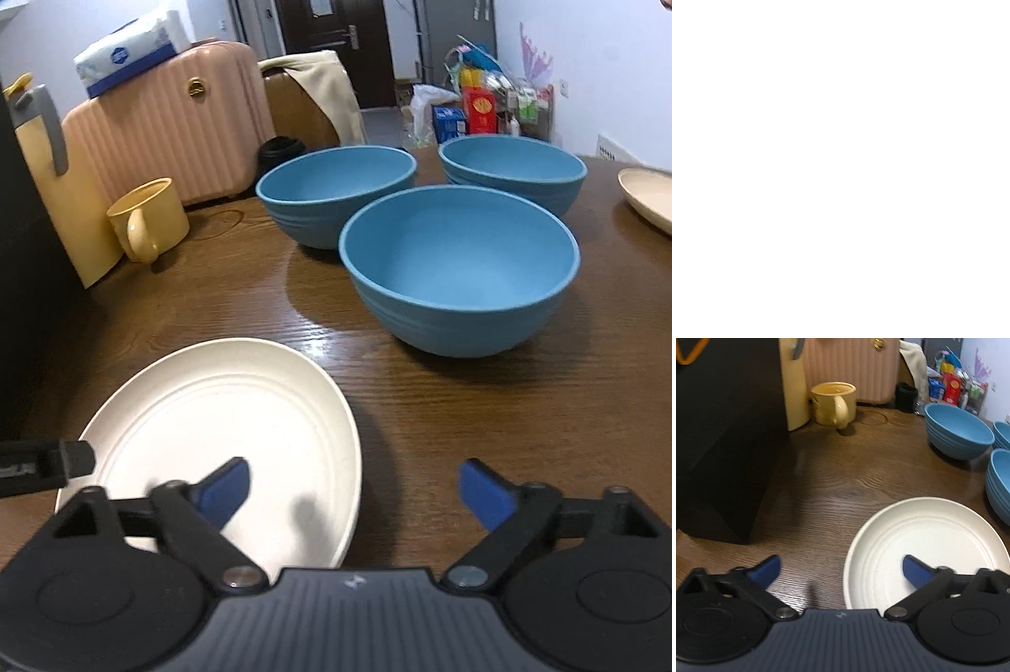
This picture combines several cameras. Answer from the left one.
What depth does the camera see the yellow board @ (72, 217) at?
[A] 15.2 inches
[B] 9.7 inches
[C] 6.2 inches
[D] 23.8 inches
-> [A]
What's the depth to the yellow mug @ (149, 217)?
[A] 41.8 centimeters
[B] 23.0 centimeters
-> [A]
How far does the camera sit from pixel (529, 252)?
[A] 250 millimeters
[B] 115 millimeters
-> [A]
